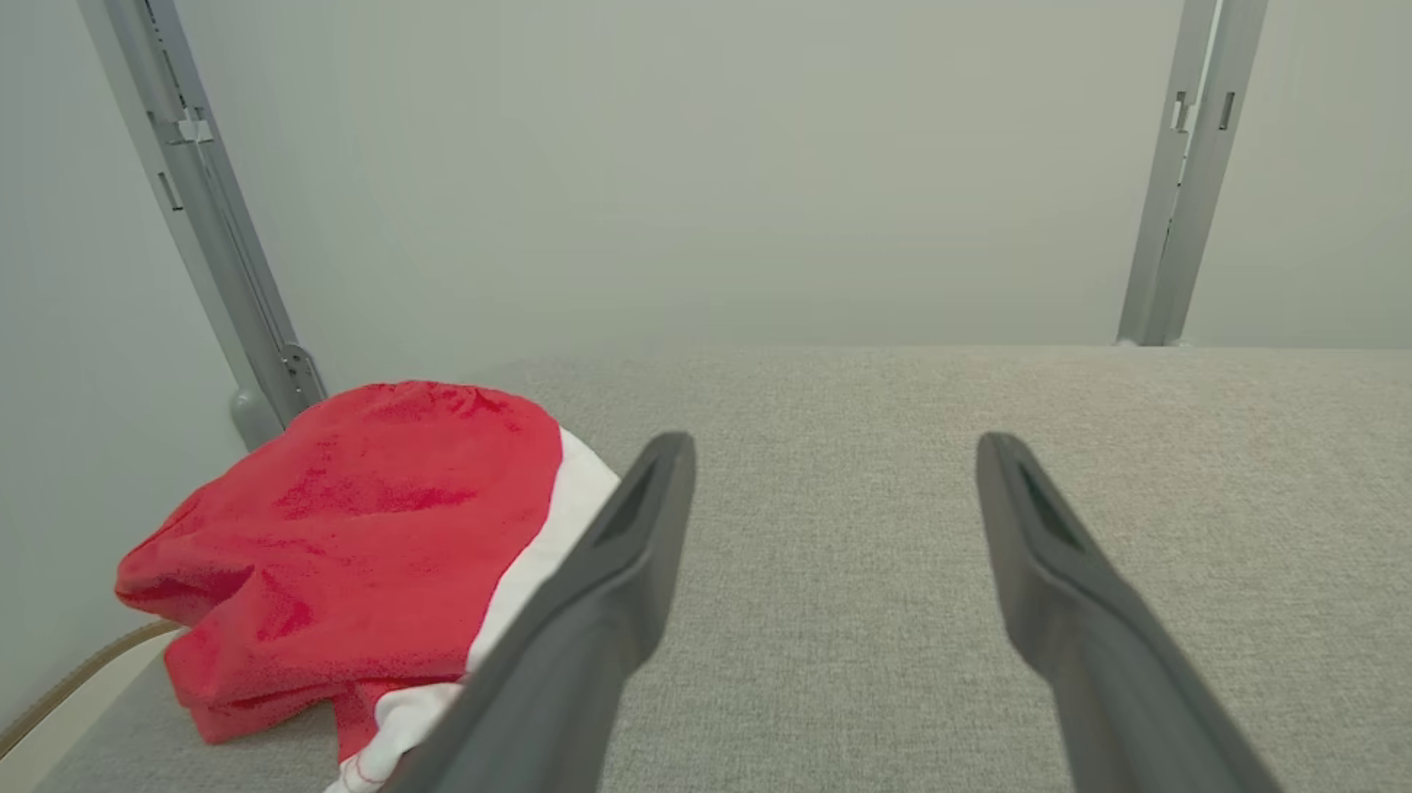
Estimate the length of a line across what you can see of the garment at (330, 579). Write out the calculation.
Physical size ≈ 19.0 cm
Edge pixels: (201, 734), (489, 390)
Size in pixels = √((489 - 201)² + (734 - 390)²) = 449 px
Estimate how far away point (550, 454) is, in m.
0.35
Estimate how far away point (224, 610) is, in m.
0.23
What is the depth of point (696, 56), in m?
0.66
